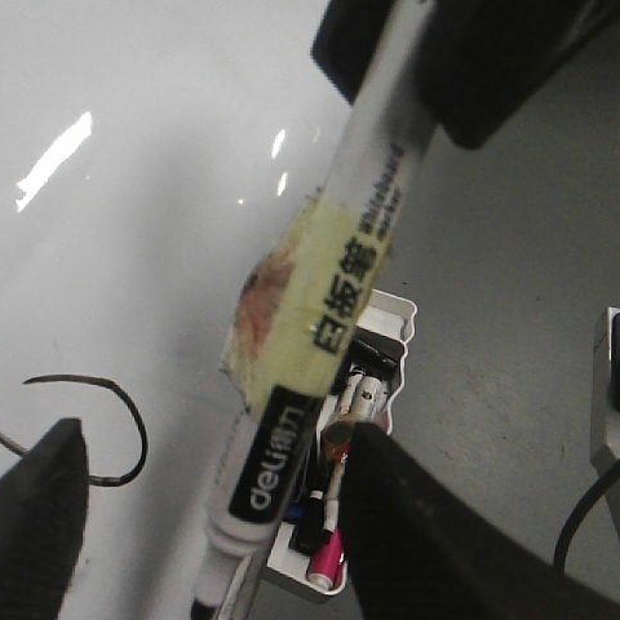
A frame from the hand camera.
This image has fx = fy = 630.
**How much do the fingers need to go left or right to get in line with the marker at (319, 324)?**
My estimate is 1.8 centimeters right.

